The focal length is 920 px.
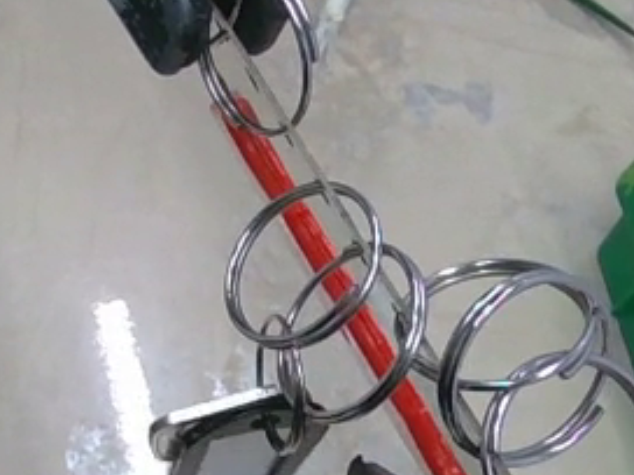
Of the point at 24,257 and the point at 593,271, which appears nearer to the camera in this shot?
the point at 24,257

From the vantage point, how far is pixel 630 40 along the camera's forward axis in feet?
2.090

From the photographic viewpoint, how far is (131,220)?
483mm

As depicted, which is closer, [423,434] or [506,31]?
[423,434]

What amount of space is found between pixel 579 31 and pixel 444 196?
0.171 m

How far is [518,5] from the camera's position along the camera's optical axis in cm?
63.5

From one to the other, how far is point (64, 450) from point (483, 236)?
257 mm

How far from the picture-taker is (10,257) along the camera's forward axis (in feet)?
1.492

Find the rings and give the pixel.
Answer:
[318,299]

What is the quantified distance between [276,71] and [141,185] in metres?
0.116

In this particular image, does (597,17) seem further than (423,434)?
Yes

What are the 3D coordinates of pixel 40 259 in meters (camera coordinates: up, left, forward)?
(-0.011, 0.141, 0.458)

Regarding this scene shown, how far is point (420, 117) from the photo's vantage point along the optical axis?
0.565 m

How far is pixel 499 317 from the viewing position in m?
0.499

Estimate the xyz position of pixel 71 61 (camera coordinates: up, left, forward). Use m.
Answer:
(0.102, 0.143, 0.535)

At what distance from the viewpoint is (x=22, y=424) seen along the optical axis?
407 mm

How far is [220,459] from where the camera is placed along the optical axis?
13.1 centimetres

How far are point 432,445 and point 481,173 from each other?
15.65 inches
